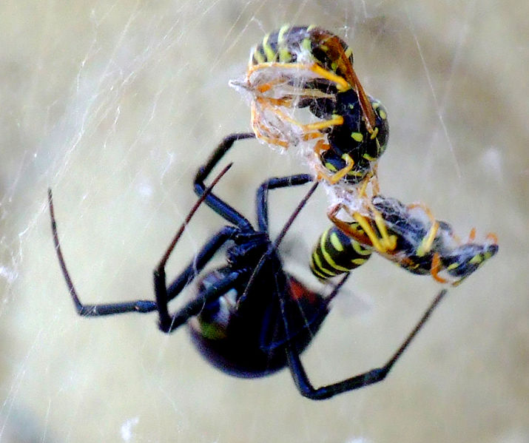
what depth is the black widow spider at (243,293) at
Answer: around 5.8 cm
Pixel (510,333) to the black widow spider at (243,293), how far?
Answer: around 2.6 cm
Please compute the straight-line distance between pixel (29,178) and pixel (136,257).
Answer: around 1.2 cm
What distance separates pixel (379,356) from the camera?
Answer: around 7.1 cm
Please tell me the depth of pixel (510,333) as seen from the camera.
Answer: around 6.8 cm
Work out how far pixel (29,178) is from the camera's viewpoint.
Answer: around 6.7 cm
